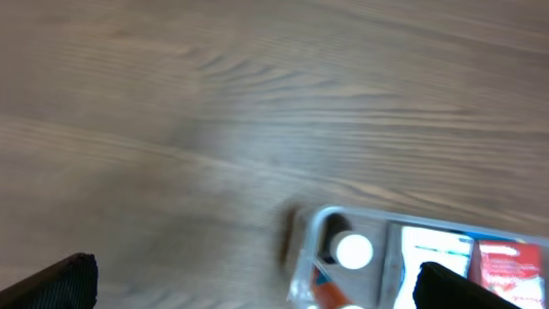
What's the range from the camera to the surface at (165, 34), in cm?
38.2 cm.
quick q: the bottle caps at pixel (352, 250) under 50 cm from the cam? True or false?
True.
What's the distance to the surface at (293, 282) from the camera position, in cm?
39.3 cm.
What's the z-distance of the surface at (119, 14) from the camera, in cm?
37.3 cm.
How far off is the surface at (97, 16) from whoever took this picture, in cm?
36.9 cm.
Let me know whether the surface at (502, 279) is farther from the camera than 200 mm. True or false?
True.
